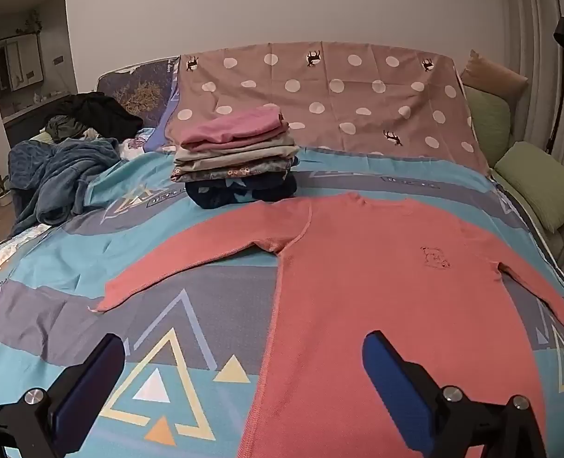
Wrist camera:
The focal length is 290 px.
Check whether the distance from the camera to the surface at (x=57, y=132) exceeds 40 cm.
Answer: Yes.
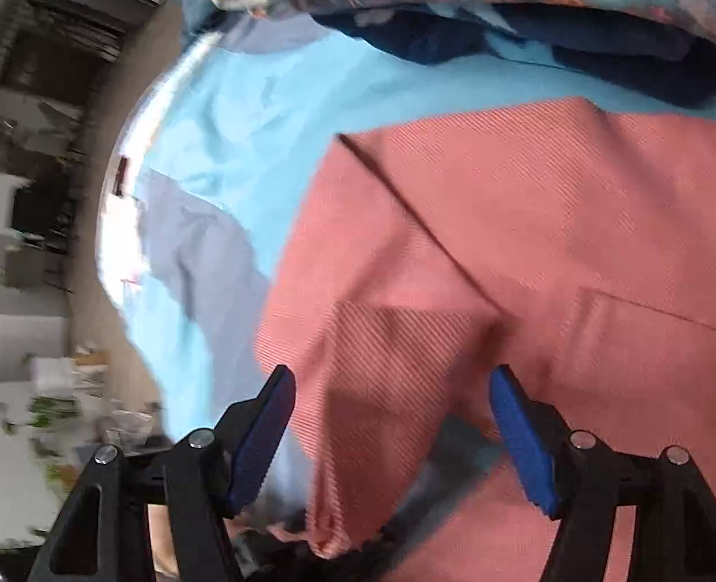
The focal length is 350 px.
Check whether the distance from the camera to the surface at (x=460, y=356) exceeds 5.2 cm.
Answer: Yes.
